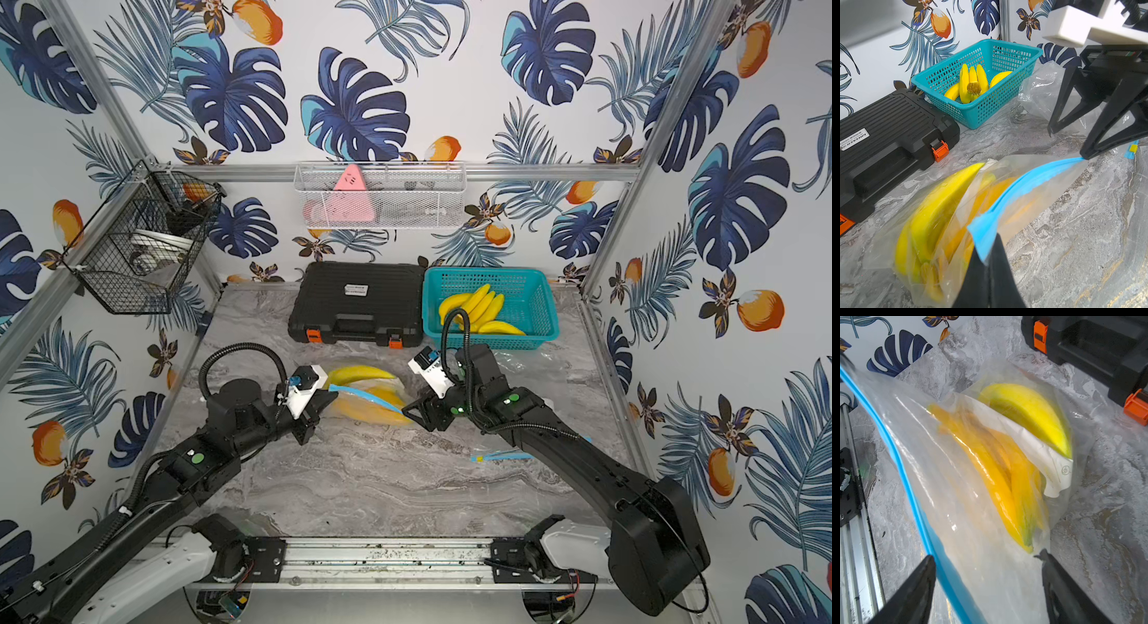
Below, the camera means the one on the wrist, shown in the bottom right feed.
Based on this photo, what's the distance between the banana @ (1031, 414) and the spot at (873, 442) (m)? 0.412 m
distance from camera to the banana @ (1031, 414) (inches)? 8.5 in
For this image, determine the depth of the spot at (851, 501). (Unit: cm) 35.5 cm
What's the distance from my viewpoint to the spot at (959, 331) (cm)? 52.9 cm
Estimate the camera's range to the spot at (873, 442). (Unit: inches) 16.9 in
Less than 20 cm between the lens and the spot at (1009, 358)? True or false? false
